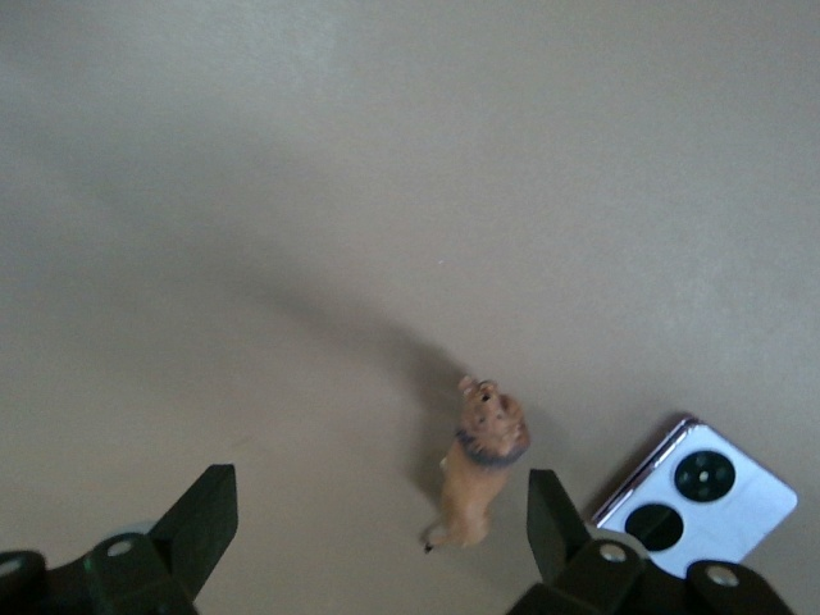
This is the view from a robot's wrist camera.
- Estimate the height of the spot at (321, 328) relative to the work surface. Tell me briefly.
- Its height is 0.000 m.
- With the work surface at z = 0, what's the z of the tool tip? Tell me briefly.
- The drop is 0.120 m.
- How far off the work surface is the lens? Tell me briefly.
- The camera is at 0.269 m.
